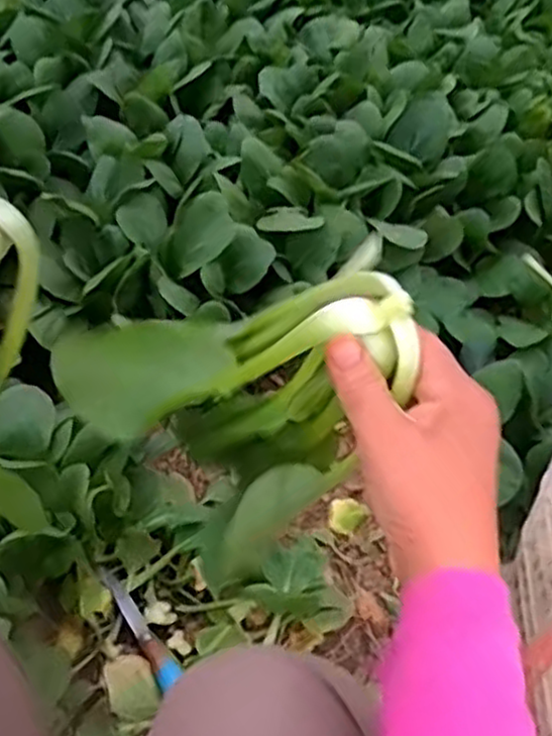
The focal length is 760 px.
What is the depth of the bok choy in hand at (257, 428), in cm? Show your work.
Endpoints: (120, 442), (376, 235)
Actual size ≈ 15.8 cm
Size in pixels = sqrt((376 - 120)^2 + (442 - 235)^2) = 329 px
Distance = focal length * actual size / size in pixels = 760 * 15.8 / 329 = 36.5 cm
